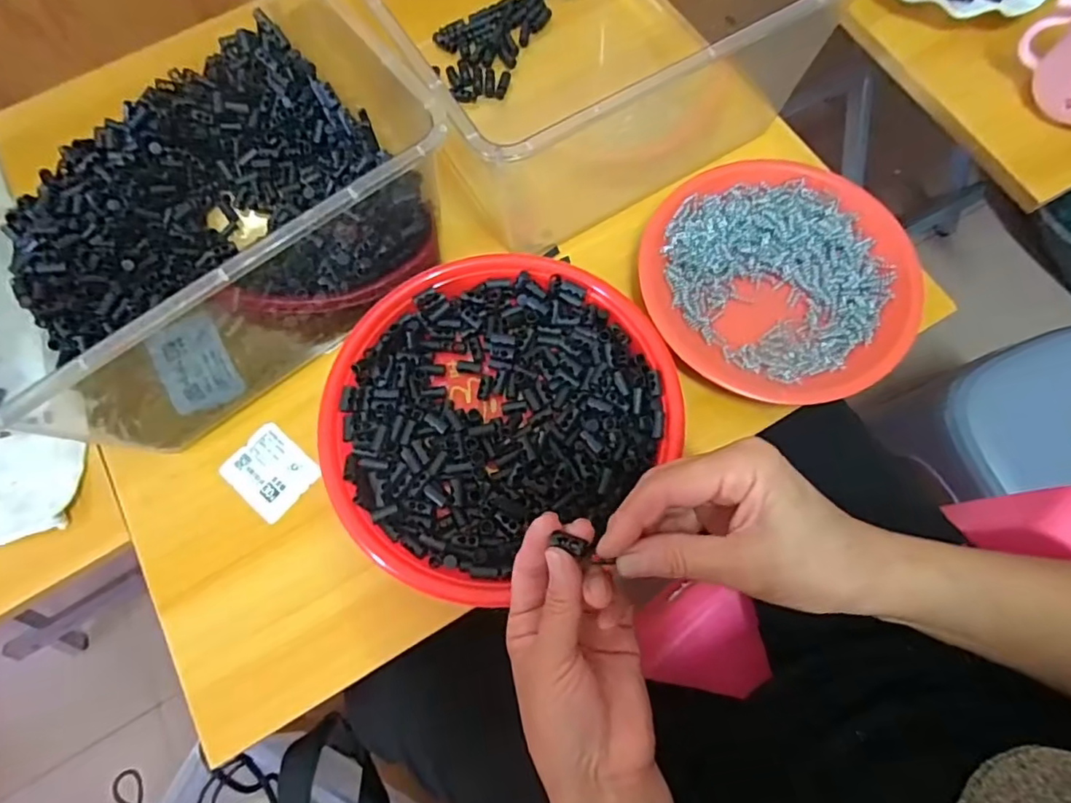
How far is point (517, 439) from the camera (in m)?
0.393
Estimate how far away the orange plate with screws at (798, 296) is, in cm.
42.4
